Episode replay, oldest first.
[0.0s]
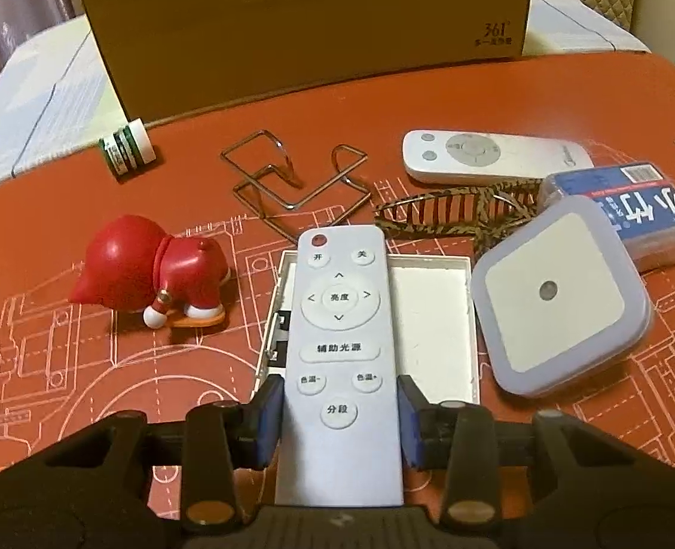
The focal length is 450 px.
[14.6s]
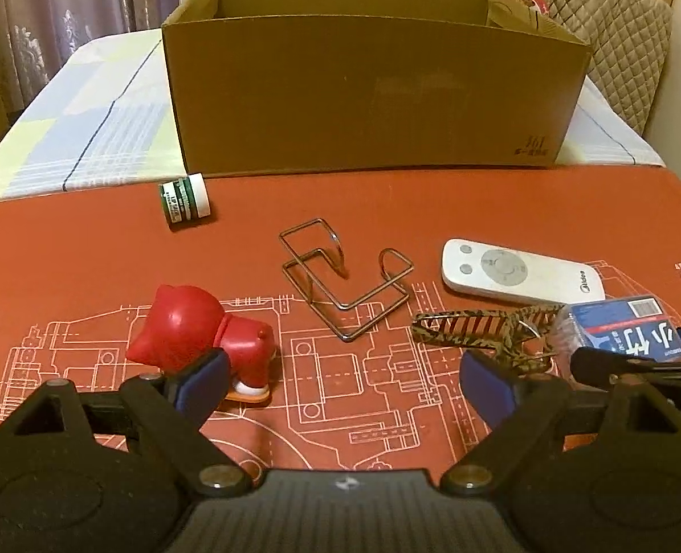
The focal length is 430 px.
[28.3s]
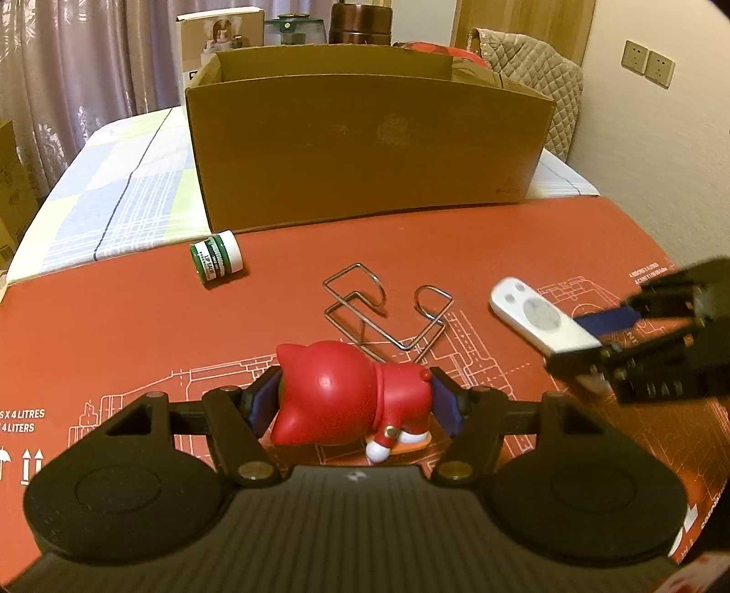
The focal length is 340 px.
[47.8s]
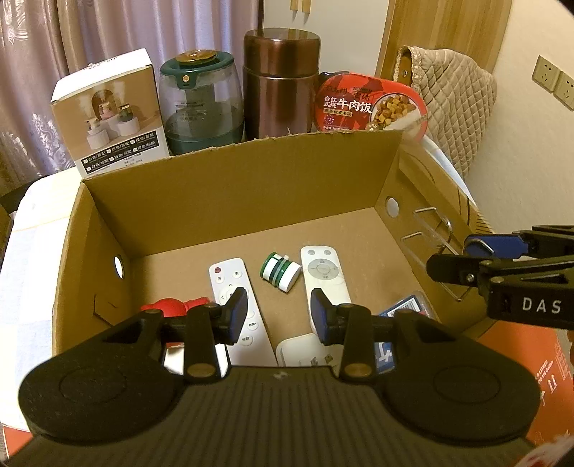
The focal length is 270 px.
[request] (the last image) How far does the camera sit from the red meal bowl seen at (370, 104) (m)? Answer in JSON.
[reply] {"value_m": 0.39}
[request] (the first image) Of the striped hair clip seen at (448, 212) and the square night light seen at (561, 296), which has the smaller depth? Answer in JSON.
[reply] {"value": "square night light"}
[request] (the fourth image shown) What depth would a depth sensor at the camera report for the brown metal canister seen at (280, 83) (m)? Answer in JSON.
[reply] {"value_m": 0.32}
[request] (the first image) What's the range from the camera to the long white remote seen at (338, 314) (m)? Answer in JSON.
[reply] {"value_m": 0.16}
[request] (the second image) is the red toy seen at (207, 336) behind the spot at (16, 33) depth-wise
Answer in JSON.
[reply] {"value": false}
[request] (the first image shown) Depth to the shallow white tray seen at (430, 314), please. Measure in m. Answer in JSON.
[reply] {"value_m": 0.19}
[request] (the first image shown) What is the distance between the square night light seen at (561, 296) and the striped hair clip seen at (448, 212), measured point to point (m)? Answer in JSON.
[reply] {"value_m": 0.09}
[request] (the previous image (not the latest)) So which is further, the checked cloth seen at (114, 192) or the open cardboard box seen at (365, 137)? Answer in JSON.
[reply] {"value": "checked cloth"}
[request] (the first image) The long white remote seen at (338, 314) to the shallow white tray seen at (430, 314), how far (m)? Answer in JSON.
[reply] {"value_m": 0.05}
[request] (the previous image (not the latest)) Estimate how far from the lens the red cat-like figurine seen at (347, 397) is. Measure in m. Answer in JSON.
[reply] {"value_m": 0.12}
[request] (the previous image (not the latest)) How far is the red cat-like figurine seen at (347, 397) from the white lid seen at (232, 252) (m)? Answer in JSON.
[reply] {"value_m": 0.15}
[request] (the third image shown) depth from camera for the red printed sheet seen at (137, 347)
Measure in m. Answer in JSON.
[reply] {"value_m": 0.19}
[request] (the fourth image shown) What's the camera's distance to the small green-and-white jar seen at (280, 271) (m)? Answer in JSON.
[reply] {"value_m": 0.26}
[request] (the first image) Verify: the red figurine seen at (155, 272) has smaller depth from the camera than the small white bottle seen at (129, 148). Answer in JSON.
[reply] {"value": true}
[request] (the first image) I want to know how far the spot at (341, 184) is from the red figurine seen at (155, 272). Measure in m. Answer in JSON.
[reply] {"value_m": 0.12}
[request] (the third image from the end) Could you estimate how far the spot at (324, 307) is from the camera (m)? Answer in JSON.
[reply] {"value_m": 0.25}
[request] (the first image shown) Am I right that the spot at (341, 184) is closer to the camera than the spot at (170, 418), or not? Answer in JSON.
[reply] {"value": false}
